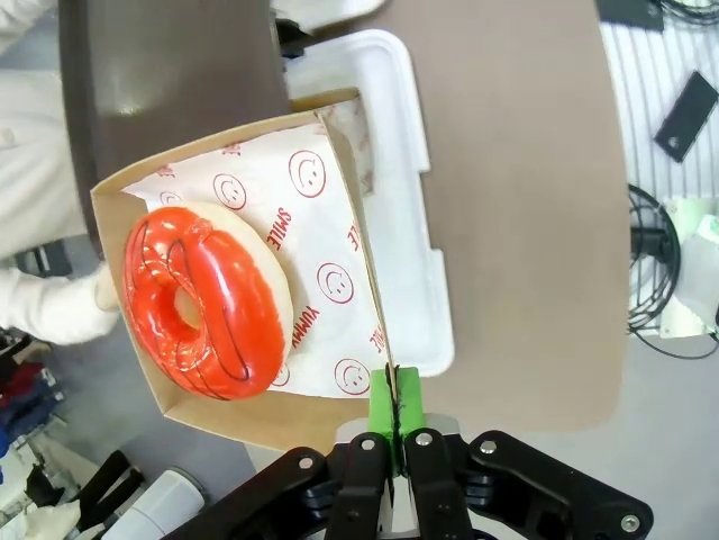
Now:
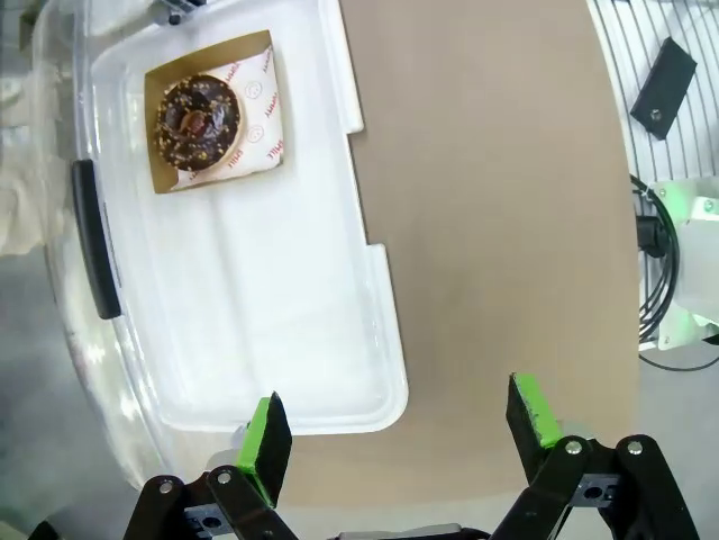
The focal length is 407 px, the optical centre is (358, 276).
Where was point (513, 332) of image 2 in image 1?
[530, 315]
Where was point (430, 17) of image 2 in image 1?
[482, 78]
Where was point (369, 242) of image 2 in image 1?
[432, 246]
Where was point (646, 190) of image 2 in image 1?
[658, 207]
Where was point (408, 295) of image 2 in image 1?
[457, 283]
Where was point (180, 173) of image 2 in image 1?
hidden
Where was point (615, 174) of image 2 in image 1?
[616, 207]
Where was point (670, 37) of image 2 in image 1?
[697, 70]
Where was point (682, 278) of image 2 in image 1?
[682, 282]
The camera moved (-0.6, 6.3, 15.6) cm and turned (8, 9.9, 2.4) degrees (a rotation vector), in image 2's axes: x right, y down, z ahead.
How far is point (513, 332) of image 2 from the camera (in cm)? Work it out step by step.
Same point in image 1: (530, 315)
Lens distortion: too large to triangulate
Estimated depth ≈ 36.4 cm
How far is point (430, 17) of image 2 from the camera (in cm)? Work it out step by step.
Same point in image 1: (482, 78)
Lens distortion: too large to triangulate
Estimated depth ≈ 31.8 cm
